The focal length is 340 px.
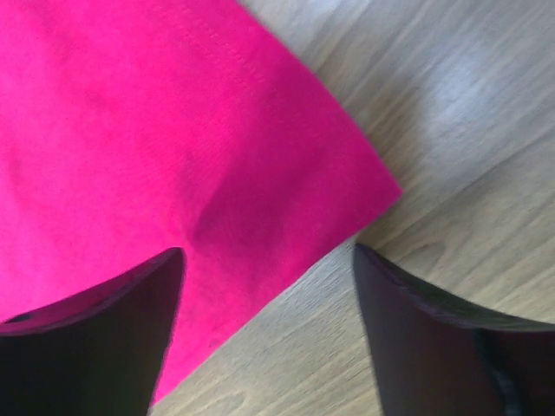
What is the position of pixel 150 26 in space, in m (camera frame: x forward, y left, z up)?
(0.127, 0.048, 0.069)

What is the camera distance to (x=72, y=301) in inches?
3.46

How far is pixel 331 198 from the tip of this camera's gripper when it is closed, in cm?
3.7

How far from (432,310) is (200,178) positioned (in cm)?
10.7

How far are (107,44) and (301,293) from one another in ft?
0.444

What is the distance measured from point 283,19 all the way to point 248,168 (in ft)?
0.187

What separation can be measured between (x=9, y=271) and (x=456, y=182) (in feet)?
0.801

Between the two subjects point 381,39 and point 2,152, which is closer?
point 381,39

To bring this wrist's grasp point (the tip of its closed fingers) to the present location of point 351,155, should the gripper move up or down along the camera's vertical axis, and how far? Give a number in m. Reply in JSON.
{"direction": "up", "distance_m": 0.040}

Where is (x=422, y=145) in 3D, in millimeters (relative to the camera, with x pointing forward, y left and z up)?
(126, -53, 24)

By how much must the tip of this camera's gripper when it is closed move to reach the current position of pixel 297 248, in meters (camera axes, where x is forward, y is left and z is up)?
(0.005, -0.013, 0.002)

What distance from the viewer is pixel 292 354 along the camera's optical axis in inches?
7.30

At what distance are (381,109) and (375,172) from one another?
0.077 feet

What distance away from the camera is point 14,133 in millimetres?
155

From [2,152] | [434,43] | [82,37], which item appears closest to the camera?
[434,43]

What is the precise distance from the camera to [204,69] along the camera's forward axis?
130 mm

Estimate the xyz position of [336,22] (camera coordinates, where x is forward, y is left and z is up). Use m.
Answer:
(0.115, -0.019, 0.063)

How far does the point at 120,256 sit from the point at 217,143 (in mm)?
84

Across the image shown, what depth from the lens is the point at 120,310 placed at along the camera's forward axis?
90 mm

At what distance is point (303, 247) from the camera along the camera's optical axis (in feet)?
0.503

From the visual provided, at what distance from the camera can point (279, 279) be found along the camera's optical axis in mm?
165

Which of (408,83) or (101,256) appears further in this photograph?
(101,256)

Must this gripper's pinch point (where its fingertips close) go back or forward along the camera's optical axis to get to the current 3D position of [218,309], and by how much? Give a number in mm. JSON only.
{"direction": "forward", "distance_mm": 32}

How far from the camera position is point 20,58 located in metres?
0.139

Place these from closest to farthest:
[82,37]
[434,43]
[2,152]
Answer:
[434,43], [82,37], [2,152]

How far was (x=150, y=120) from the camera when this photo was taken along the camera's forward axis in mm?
143

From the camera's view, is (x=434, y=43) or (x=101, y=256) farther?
(x=101, y=256)
